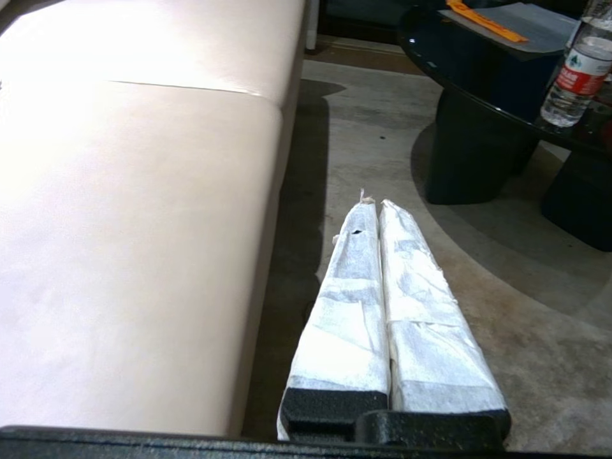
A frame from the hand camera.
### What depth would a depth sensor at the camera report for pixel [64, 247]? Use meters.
0.396 m

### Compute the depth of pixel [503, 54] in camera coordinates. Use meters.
0.948 m

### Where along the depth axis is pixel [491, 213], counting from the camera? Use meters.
1.204 m

